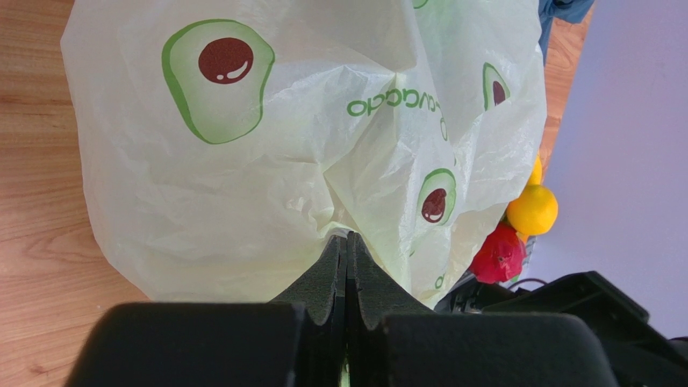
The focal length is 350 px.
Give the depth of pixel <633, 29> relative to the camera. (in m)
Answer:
approximately 0.681 m
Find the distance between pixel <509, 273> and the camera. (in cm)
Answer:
approximately 49.4 cm
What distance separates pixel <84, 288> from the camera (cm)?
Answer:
approximately 21.7 cm
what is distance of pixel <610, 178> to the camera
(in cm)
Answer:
approximately 74.8 cm
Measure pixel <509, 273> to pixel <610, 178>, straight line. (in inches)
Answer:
approximately 17.6 in
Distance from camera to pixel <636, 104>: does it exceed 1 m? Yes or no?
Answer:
no
